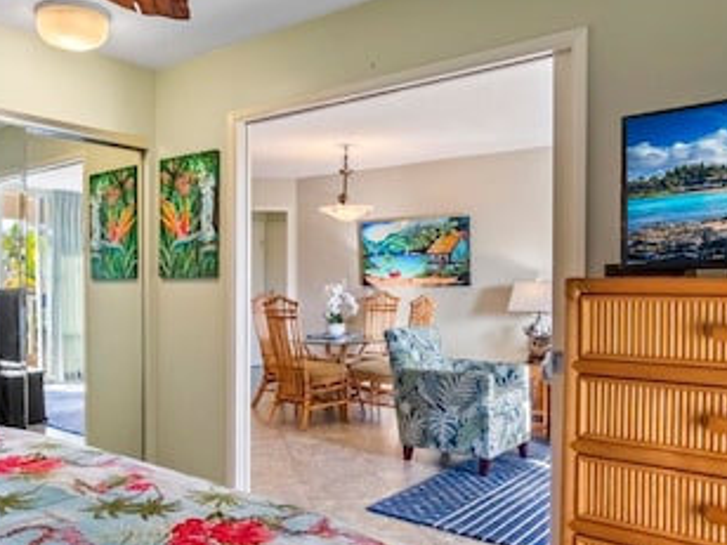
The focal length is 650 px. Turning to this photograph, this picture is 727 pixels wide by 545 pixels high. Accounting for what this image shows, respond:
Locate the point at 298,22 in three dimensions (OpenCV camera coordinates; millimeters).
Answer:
(-330, -1178, 3115)

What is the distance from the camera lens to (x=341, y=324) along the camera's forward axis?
659cm

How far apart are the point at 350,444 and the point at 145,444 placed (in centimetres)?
182

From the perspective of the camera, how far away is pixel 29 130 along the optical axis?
10.4ft

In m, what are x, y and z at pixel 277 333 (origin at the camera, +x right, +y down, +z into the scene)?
(-0.78, 0.54, 5.63)

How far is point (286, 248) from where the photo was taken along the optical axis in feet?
25.5

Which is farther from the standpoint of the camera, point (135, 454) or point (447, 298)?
point (447, 298)

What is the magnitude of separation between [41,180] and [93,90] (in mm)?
697

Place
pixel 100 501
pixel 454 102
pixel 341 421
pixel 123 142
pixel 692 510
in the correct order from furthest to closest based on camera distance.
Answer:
pixel 341 421, pixel 454 102, pixel 123 142, pixel 692 510, pixel 100 501

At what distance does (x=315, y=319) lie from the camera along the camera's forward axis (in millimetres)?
7656

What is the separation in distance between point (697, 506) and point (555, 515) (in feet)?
2.17

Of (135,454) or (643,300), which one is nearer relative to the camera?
(643,300)

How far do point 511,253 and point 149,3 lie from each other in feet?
16.5

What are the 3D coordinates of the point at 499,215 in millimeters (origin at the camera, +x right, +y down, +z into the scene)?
(1215, -527, 6548)

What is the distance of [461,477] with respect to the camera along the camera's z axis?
4.22m

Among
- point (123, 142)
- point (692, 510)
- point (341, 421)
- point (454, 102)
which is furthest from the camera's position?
point (341, 421)

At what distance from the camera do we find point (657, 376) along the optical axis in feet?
6.14

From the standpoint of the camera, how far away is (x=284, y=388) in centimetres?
579

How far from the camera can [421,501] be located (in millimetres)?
3758

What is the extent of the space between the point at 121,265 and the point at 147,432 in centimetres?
101

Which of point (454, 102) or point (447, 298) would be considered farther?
point (447, 298)

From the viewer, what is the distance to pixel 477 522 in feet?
11.4

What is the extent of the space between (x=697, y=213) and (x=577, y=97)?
0.61 metres
